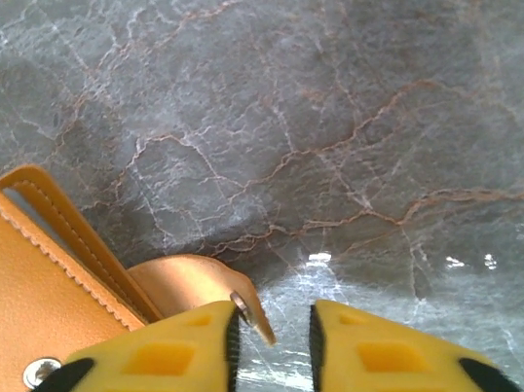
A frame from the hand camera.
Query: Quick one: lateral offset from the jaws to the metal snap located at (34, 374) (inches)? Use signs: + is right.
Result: -2.2
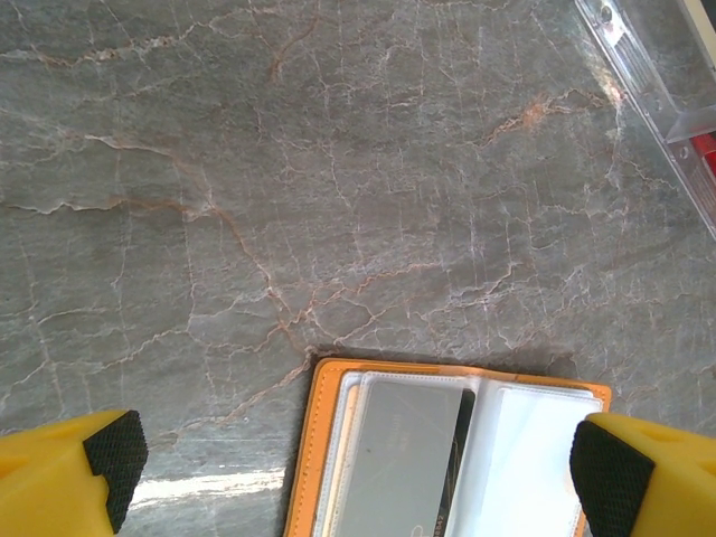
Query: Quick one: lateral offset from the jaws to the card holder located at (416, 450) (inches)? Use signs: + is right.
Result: +1.0
